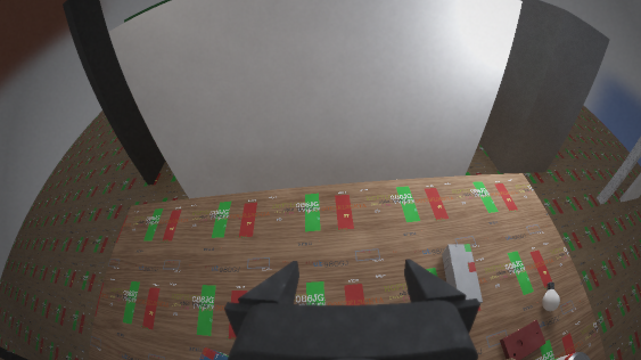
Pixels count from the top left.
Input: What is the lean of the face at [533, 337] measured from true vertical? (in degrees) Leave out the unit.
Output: 90
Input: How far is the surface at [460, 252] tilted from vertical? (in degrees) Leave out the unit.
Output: 90
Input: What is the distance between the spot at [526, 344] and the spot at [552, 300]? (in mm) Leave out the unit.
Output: 99
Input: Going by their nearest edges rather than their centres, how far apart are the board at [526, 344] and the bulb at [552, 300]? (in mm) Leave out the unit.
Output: 32
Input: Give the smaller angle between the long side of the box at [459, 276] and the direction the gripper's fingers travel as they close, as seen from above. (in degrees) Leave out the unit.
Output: 88
